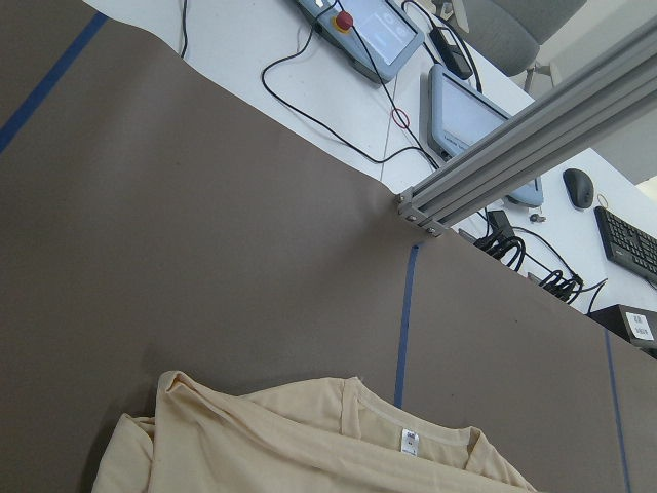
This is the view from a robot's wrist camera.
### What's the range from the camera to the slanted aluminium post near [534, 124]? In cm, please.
43.3 centimeters

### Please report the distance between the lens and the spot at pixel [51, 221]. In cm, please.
35.2 centimeters

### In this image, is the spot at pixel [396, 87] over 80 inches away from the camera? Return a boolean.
false

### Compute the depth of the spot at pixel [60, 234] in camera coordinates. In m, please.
0.352 meters

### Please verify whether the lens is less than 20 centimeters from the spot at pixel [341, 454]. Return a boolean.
false

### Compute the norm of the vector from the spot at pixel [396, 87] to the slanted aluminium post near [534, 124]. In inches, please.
19.9 inches

